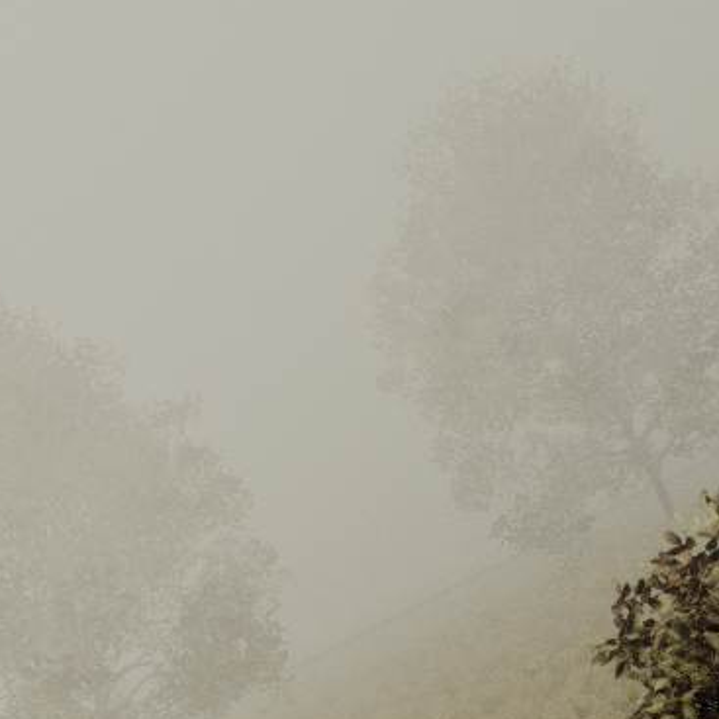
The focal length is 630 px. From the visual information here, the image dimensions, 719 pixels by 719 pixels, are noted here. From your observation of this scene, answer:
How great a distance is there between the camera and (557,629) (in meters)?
15.7

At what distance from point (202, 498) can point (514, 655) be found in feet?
36.3

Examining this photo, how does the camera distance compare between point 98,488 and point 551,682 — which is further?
point 98,488

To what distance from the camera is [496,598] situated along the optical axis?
2700 centimetres

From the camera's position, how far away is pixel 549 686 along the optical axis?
1220cm

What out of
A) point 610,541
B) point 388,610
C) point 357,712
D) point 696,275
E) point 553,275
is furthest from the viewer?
point 388,610

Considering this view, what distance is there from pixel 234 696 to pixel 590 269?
1959cm

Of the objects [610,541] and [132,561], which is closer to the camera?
[132,561]

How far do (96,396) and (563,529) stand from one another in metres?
18.5

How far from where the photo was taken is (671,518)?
24941 millimetres

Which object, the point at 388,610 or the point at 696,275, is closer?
the point at 696,275

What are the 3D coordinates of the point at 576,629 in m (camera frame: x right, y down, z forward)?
(5.31, 6.70, 14.93)

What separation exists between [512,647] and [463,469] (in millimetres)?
14206

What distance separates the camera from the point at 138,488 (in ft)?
71.5

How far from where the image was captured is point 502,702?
12696 mm

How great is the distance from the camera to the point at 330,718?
1805cm

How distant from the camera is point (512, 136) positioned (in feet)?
74.8

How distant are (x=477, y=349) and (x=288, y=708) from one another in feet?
53.6

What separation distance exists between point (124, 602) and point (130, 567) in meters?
4.92

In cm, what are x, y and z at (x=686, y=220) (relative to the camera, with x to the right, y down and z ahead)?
(1197, -482, 2538)

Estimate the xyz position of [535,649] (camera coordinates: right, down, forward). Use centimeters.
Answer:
(421, 700, 1443)

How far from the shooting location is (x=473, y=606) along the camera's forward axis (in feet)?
89.9

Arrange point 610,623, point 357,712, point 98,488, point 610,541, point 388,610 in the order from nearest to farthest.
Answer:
point 610,623 < point 357,712 < point 98,488 < point 610,541 < point 388,610
